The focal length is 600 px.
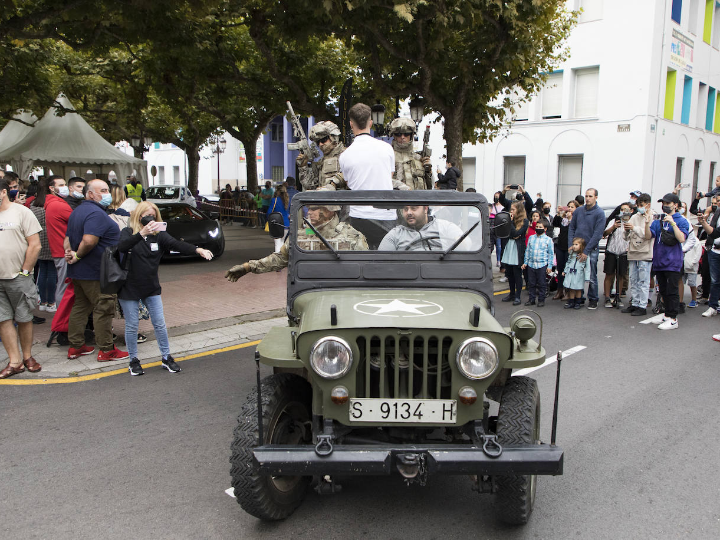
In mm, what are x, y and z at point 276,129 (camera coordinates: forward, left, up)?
(46453, 6482, 10835)

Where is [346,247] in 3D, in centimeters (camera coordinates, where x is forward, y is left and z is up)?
(419, 9, 16)

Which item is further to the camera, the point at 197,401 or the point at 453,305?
the point at 197,401

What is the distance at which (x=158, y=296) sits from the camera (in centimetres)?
622

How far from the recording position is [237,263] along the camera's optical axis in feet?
46.6

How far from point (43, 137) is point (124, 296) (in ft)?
46.9

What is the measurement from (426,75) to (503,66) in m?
1.53

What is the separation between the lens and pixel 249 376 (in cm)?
628

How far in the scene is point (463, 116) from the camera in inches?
524

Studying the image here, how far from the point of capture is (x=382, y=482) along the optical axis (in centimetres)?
407

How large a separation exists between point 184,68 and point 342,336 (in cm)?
1308

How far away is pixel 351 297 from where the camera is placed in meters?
3.78

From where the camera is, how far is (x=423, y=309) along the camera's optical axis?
347 centimetres

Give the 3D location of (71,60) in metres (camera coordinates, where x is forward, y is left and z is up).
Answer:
(21.33, 10.31, 7.49)

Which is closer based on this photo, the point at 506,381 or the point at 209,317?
the point at 506,381

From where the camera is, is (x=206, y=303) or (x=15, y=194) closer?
(x=15, y=194)

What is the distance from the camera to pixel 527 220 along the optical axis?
34.9 ft

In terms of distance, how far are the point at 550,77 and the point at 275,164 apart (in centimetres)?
2649

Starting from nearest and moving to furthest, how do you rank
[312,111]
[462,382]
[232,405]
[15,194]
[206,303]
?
1. [462,382]
2. [232,405]
3. [15,194]
4. [206,303]
5. [312,111]

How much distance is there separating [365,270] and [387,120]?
1569 centimetres

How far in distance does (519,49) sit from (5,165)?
16.2 m

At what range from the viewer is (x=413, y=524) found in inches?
141

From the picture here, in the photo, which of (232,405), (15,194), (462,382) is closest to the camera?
(462,382)
